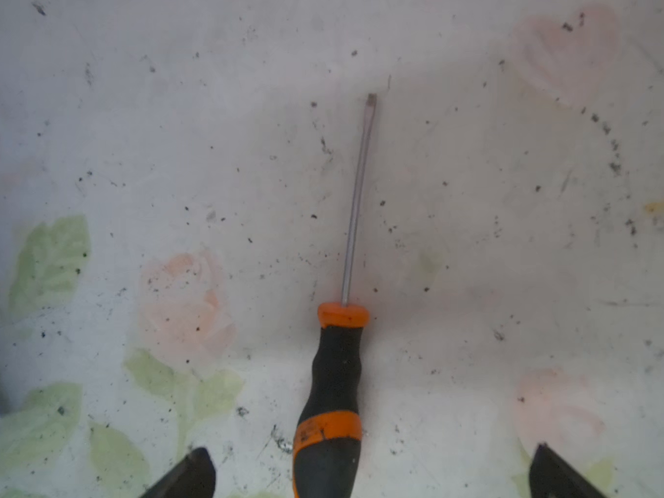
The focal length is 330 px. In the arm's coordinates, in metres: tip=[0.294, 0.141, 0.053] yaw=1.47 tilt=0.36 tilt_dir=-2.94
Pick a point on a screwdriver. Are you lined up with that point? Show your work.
Screwdriver: pixel (326, 447)
Going straight down, the gripper lands at: (378, 391)
Gap right in the image ≈ -0.017 m
Gap up in the image ≈ -0.010 m
Image right, in the arm's axes = (cos(yaw), sin(yaw)) = (cos(1.47), sin(1.47)) = (0.101, 0.995)
Image up, in the arm's axes = (-sin(yaw), cos(yaw)) = (-0.995, 0.101)
Move = gap right · image right + gap up · image up = -0.017 · (0.101, 0.995) + (-0.010) · (-0.995, 0.101) = (0.008, -0.018) m
Goal = tip + move = (0.294, 0.141) + (0.008, -0.018) = (0.302, 0.123) m
Length of the move = √(0.008² + (-0.018)²) = 0.01970 m
Lined up (within 0.02 m)? 0.01970 < 0.02, so yes
